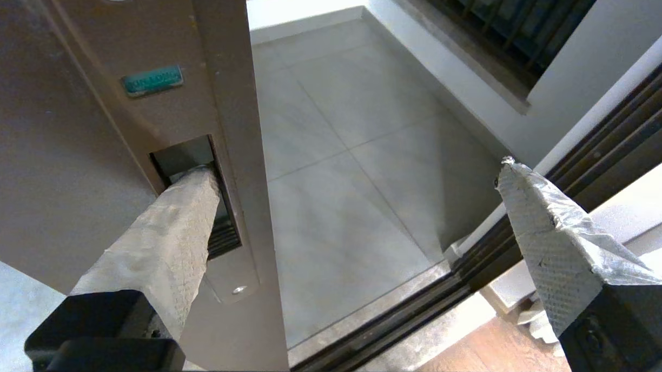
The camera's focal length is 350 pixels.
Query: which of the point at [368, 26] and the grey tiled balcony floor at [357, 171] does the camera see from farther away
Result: the point at [368, 26]
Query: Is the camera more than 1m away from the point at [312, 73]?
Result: yes
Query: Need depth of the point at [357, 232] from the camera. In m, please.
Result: 1.39m
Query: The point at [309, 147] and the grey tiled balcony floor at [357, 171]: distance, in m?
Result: 0.24m
